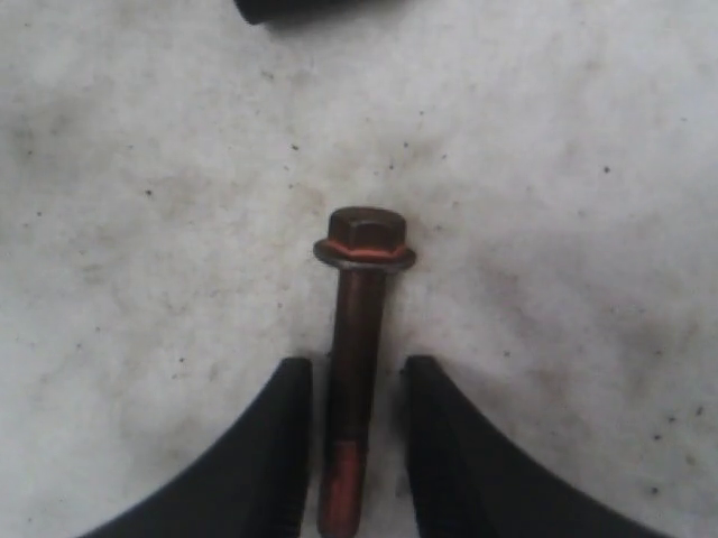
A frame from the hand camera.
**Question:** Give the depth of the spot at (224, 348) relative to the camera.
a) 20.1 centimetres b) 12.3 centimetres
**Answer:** b

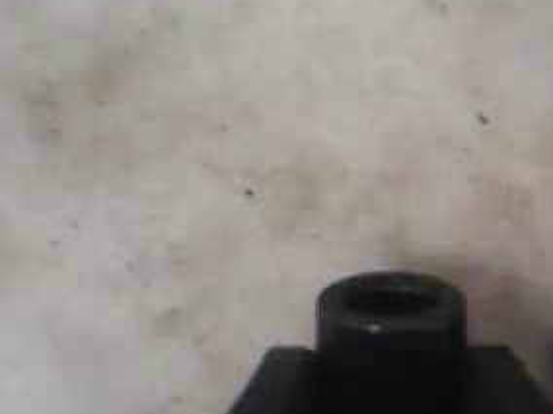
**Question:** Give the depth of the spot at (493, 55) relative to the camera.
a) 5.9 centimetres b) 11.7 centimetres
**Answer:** b

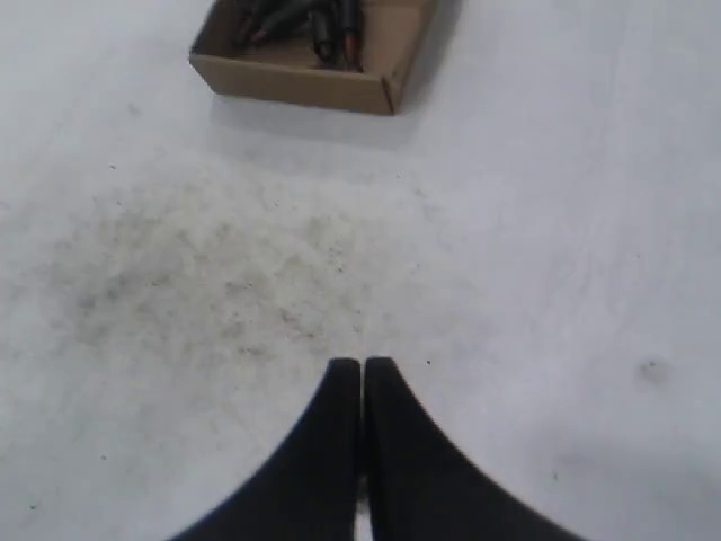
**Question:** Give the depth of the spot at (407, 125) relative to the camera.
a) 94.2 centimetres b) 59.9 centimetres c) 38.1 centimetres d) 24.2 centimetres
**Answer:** c

